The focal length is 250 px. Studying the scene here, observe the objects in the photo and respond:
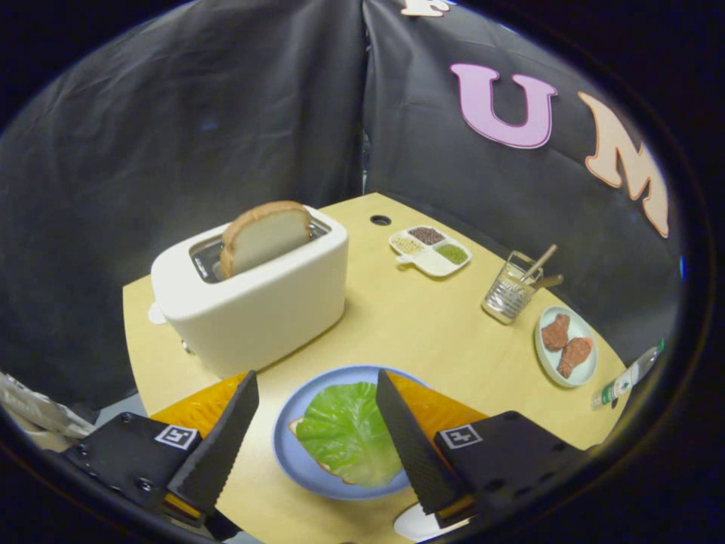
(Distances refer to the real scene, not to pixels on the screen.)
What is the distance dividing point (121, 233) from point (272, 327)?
20.61 inches

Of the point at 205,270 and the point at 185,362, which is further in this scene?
the point at 185,362

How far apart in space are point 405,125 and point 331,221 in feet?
2.048

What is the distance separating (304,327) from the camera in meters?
0.297

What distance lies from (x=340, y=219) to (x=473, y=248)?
14.20 inches

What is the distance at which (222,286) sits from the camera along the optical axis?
18.4 centimetres

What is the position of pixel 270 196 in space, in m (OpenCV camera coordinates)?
(-0.258, -0.253, 0.652)

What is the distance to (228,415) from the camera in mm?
75

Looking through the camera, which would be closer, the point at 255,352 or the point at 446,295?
the point at 255,352

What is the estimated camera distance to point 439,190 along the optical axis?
0.728 meters

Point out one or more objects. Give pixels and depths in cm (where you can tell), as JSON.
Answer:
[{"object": "oval plate", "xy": [580, 370]}, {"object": "white toaster", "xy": [260, 301], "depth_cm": 21.2}, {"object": "orange mat", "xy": [200, 408], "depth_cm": 7.6}, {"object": "clear ridged glass", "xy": [508, 295]}, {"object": "pale wooden desk", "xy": [410, 332], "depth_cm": 37.2}, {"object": "divided white tray", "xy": [433, 260], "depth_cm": 50.1}]

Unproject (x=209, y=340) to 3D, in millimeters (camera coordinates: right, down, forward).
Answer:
(-141, 73, 191)

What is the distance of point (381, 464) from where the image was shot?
0.620 ft

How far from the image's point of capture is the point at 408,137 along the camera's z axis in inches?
26.60

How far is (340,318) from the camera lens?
1.248 ft

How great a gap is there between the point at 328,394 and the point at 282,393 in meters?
0.063

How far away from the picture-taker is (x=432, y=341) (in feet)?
1.186

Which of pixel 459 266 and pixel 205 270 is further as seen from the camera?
pixel 459 266
